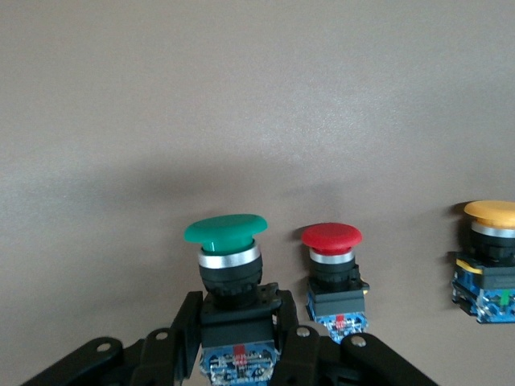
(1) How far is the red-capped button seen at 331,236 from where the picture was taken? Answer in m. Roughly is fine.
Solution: The depth is 0.19 m.
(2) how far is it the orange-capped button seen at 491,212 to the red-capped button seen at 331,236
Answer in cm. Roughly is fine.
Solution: Roughly 11 cm in a straight line.
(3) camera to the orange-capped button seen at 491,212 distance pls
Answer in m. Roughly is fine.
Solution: Estimated at 0.20 m.
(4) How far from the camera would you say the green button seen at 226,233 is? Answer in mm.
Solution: Somewhere near 134 mm.
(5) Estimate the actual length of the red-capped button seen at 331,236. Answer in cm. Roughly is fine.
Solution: Looks like 4 cm.
